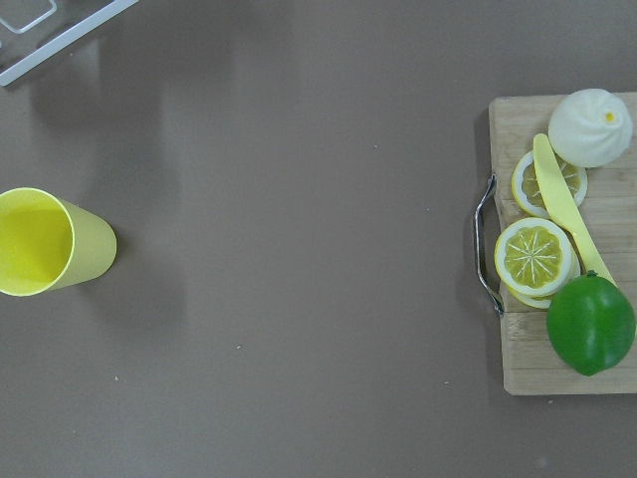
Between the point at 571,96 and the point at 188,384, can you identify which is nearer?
the point at 571,96

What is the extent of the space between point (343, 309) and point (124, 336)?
18.9 cm

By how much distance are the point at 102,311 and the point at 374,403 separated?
0.245 m

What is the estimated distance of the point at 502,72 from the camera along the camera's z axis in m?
0.394

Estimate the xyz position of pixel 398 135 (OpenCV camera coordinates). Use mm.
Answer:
(68, -90, 396)

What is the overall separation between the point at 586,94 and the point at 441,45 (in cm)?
12.4

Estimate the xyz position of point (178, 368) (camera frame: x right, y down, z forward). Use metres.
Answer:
(-0.119, 0.108, 0.392)

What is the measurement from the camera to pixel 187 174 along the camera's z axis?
404 mm

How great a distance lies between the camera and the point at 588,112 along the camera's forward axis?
1.104 feet

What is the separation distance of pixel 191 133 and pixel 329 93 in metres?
0.126

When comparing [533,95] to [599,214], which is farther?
[533,95]

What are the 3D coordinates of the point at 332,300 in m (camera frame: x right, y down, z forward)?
(0.012, 0.049, 0.389)

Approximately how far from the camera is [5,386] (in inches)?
15.74

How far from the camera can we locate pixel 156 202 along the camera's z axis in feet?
1.324

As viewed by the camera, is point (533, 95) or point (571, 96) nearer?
point (571, 96)

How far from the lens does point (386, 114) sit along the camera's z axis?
15.65 inches

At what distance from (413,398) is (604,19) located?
36.0cm

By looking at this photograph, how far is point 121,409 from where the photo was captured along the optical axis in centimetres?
39.3

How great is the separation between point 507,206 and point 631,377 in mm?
161

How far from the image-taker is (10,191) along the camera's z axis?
32.3 centimetres

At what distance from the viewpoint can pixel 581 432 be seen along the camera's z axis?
14.56 inches
